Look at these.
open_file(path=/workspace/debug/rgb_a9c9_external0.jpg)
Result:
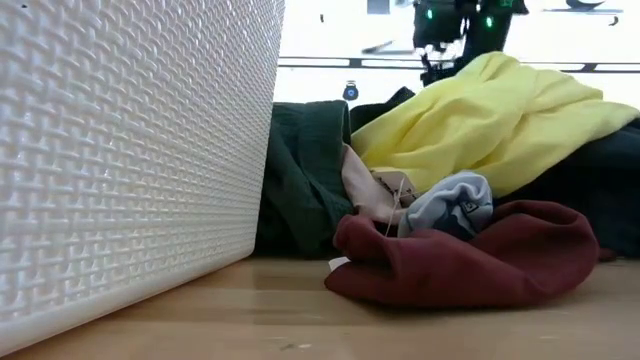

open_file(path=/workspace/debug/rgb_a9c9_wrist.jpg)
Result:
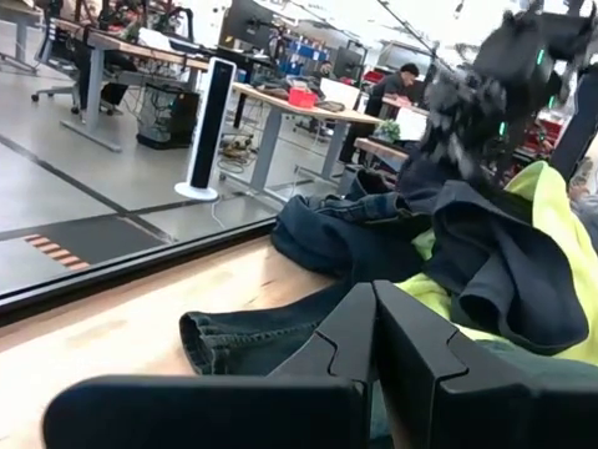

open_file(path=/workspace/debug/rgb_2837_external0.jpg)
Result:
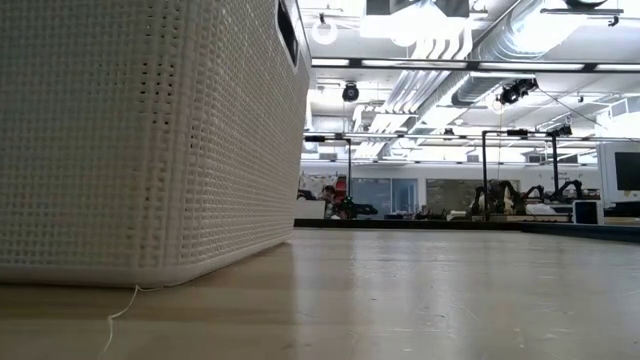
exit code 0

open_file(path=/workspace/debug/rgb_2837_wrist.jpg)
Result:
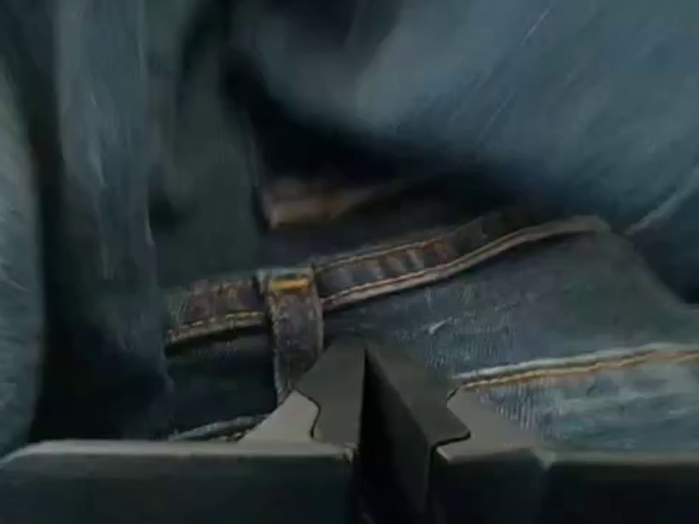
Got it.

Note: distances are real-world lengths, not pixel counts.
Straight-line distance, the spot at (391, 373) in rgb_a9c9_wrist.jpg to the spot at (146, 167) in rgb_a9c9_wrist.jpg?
Approximately 3.55 m
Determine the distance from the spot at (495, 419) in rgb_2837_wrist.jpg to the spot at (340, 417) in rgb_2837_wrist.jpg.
Approximately 0.02 m
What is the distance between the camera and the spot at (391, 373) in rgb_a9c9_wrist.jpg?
Approximately 0.08 m
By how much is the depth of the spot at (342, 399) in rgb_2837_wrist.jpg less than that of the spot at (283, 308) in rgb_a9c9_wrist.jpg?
0.38 m
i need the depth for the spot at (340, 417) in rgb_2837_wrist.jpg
Approximately 0.06 m
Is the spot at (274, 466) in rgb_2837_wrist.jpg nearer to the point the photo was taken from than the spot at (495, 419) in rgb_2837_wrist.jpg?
Yes
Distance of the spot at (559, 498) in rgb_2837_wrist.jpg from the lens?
Approximately 0.04 m
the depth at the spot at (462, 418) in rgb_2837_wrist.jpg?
Approximately 0.06 m
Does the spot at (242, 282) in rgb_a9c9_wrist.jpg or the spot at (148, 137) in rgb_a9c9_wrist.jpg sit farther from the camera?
The spot at (148, 137) in rgb_a9c9_wrist.jpg
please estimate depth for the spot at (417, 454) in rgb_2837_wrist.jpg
Approximately 0.06 m
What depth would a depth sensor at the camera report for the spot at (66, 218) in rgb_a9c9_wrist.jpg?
Approximately 2.26 m
